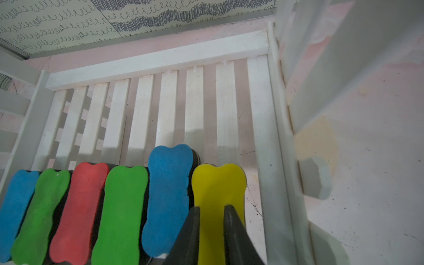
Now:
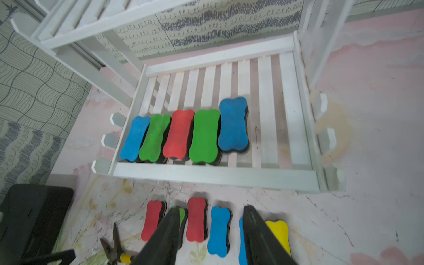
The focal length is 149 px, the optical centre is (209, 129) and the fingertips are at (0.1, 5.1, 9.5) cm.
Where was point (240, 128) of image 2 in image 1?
[179, 211]
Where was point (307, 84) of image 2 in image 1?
[290, 120]
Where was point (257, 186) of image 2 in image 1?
out of view
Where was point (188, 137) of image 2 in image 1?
[93, 222]
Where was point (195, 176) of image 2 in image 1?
out of view
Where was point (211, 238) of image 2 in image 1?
out of view
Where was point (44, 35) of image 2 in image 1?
out of view
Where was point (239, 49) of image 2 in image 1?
[187, 50]
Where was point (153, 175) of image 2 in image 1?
out of view
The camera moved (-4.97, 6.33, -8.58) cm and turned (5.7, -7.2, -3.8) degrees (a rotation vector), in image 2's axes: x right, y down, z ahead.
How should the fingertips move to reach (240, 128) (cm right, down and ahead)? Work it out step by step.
Match in image 1: (179, 211)
Lens distortion: small
With the camera's turn undone = (179, 211) rotated by (-5.7, 7.2, 3.8) degrees = (191, 228)
Disparity in y = 228 - 128 = 100 px
Pixels from centre = 228 - 129 = 99 px
Depth = (focal length × move down - pixels from centre × move ahead) / disparity = (149 × 6.33 - 99 × (-8.58)) / 100 = (943.17 - (-849.42)) / 100 = 1792.59 / 100 = 17.9 cm
Right of the camera = (x - centre x) × depth / focal length = (240 - 209) × 17.9 / 149 = 3.7 cm
Down from the camera = (y - centre y) × depth / focal length = (128 - 129) × 17.9 / 149 = -0.1 cm
Offset = (right, down, depth) - fingertips = (3.7, -0.1, 17.9) - (0.1, 5.1, 9.5) = (3.6, -5.2, 8.4) cm
Between the fingers? no
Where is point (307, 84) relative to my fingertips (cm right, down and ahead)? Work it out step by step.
Match in image 1: (290, 120)
Lens distortion: small
With the camera's turn undone = (290, 120) rotated by (-5.7, 7.2, 3.8) degrees = (316, 141)
Disparity in y = 141 - 84 = 57 px
Pixels from centre = 141 - 129 = 12 px
Depth = (focal length × move down - pixels from centre × move ahead) / disparity = (149 × 6.33 - 12 × (-8.58)) / 57 = (943.17 - (-102.96)) / 57 = 1046.13 / 57 = 18.4 cm
Right of the camera ≈ 12.1 cm
Down from the camera ≈ -5.3 cm
Offset = (right, down, depth) - fingertips = (12.1, -5.3, 18.4) - (0.1, 5.1, 9.5) = (12.0, -10.4, 8.9) cm
Between the fingers? no
